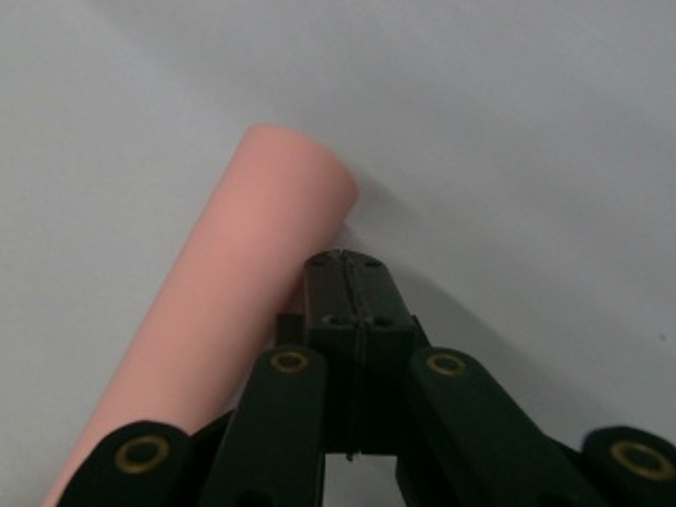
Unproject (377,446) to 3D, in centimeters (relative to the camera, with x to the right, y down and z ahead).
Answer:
(0.6, 3.2, 7.7)

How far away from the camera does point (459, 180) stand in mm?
124

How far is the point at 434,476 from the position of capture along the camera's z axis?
6.4cm

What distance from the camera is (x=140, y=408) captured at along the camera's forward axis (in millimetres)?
88

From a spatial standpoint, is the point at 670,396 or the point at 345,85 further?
the point at 345,85

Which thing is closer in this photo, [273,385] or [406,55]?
[273,385]

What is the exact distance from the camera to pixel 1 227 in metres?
0.12

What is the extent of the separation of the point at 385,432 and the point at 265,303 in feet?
0.12

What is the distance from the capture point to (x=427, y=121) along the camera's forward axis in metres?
0.13

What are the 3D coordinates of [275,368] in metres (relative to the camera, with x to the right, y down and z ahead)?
(-0.009, 0.017, 0.068)

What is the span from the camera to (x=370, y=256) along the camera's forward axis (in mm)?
118

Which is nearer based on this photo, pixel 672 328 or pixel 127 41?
pixel 672 328

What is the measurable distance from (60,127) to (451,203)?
0.12 m

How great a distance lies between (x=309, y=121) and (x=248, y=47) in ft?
0.10

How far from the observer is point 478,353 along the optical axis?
11.3cm

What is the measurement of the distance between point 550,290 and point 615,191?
32 millimetres

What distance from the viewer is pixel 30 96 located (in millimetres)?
133

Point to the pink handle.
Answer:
(218, 317)
